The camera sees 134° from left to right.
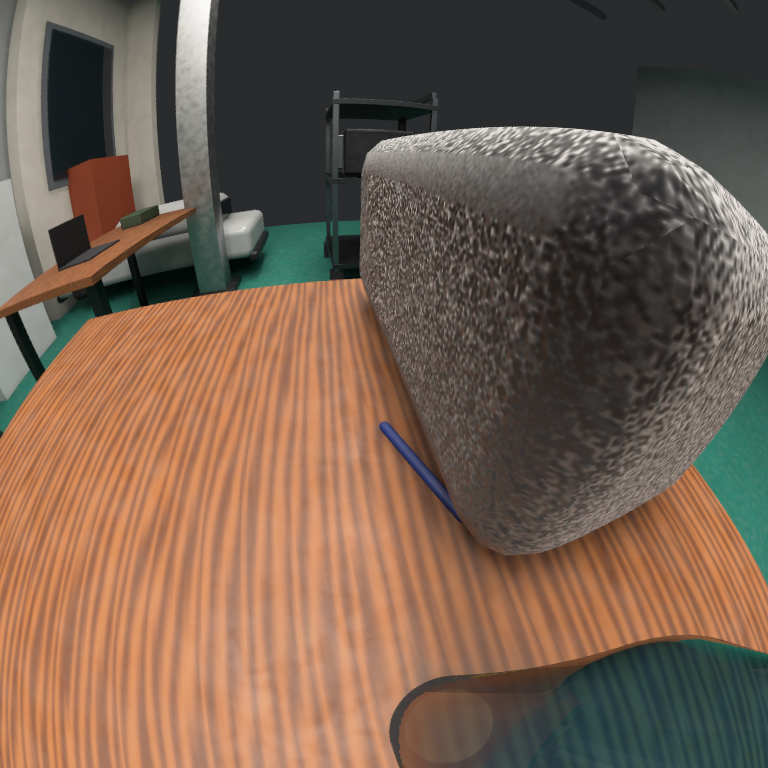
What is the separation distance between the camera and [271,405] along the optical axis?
0.373 m

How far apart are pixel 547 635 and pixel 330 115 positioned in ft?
10.548

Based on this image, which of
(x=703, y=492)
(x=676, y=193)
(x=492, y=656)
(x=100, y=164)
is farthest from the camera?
(x=100, y=164)

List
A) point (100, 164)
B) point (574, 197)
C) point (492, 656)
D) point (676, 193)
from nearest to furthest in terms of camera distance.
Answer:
1. point (676, 193)
2. point (574, 197)
3. point (492, 656)
4. point (100, 164)

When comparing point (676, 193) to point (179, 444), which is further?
point (179, 444)

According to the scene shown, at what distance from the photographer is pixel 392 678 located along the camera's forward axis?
164 millimetres

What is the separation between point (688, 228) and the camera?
0.064 meters

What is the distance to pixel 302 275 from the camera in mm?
2781

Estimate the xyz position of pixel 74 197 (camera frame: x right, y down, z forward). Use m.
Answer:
(-3.600, -2.169, 2.125)

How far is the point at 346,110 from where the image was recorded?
6.213 ft

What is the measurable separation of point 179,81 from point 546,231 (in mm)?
2823

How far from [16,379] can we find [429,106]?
380.5 centimetres

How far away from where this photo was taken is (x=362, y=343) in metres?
0.484

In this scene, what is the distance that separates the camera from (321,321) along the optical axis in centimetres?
53.3

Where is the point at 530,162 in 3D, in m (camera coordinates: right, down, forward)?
(0.063, -0.095, 0.108)

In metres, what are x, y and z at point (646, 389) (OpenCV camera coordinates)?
(0.100, 0.002, 0.097)

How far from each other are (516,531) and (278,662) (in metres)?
0.192

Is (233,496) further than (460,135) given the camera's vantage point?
Yes

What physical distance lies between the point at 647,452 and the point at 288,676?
0.866 ft

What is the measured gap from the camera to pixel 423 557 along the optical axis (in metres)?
0.242

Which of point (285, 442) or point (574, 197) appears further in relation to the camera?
point (285, 442)

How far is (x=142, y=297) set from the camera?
7.392 feet

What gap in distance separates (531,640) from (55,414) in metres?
0.657
